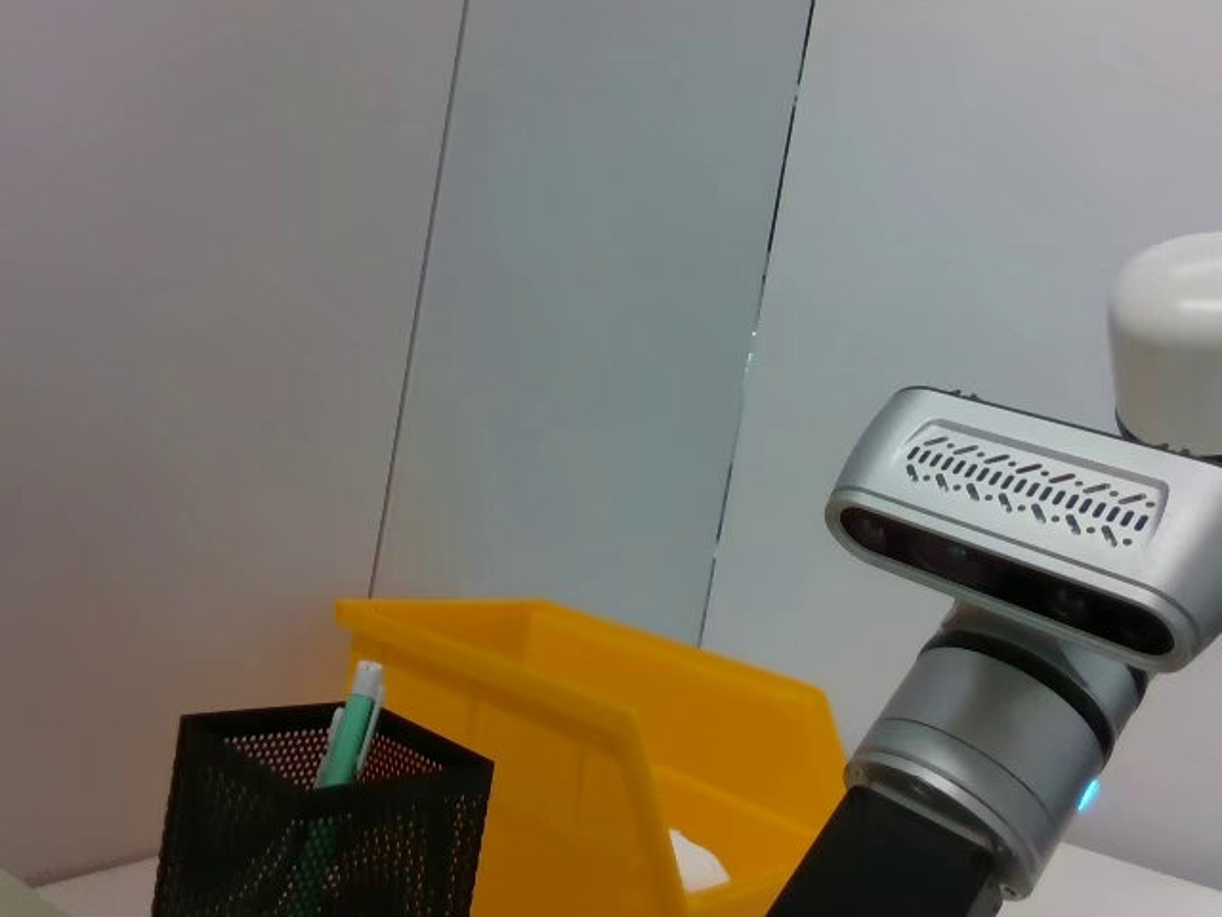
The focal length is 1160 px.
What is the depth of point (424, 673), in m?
0.510
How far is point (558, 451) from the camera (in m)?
0.740
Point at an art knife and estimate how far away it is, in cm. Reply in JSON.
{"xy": [348, 738], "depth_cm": 39.4}
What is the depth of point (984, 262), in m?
0.876
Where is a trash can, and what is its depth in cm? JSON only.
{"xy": [573, 765], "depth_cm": 45.3}
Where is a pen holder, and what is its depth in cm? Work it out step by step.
Position in the image: (316, 826)
Endpoints: (168, 810), (485, 810)
Apparent size = 485 - 168 = 317 px
Actual size ≈ 9.8 cm
Distance from the camera = focal length × actual size / apparent size = 1160 × 9.8 / 317 = 35.9 cm
